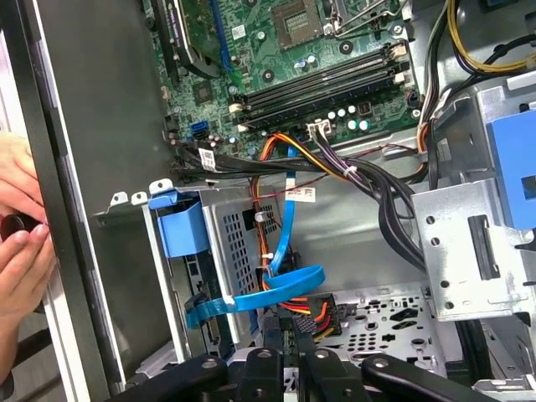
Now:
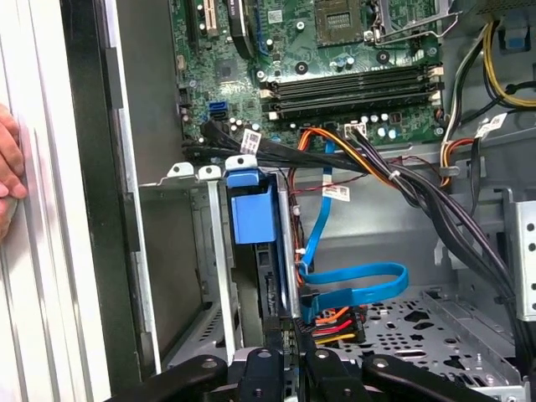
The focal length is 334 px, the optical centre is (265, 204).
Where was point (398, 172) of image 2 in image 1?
[354, 168]
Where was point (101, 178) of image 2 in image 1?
[58, 214]
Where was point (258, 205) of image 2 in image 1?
[179, 222]
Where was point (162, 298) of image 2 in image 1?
[146, 306]
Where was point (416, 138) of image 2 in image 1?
[393, 125]
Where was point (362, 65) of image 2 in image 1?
[326, 60]
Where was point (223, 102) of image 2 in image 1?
[202, 122]
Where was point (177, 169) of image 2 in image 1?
[116, 198]
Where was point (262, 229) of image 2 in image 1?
[185, 243]
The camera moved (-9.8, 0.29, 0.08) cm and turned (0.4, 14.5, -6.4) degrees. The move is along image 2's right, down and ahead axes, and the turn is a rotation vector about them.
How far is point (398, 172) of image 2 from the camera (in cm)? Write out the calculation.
Same point in image 1: (354, 168)
Lens distortion: small
Corrected for the turn = (354, 168) rotated by (-0.4, -14.5, 6.4) degrees = (271, 177)
Parallax in x = 271 - 398 = -127 px
Pixels from centre = 271 - 265 = 6 px
Depth = (focal length × move right - pixels from centre × move ahead) / parallax = (334 × (-9.8) - 6 × 0.08) / (-127) = (-3273.2 - 0.48) / (-127) = -3273.68 / (-127) = 25.8 cm
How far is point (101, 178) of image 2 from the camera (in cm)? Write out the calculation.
Same point in image 1: (58, 214)
Lens distortion: small
Corrected for the turn = (58, 214) rotated by (-0.4, -14.5, 6.4) degrees = (-84, 185)
Parallax in x = -84 - 101 = -185 px
Pixels from centre = -84 - 265 = -349 px
Depth = (focal length × move right - pixels from centre × move ahead) / parallax = (334 × (-9.8) - (-349) × 0.08) / (-185) = (-3273.2 - (-27.92)) / (-185) = -3245.28 / (-185) = 17.5 cm
